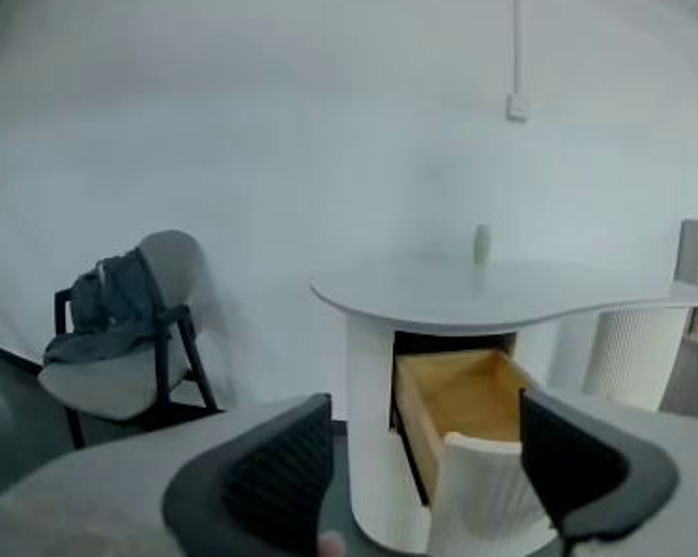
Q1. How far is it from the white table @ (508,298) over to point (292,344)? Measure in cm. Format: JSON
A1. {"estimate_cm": 77.4}

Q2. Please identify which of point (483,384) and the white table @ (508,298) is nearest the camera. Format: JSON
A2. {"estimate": "white table @ (508,298)"}

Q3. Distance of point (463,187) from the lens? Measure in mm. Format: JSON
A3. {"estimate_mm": 854}

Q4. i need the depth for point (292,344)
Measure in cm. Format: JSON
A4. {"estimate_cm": 102.1}

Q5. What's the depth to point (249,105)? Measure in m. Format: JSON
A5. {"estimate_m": 0.838}

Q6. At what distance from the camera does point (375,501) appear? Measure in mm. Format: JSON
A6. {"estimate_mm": 611}

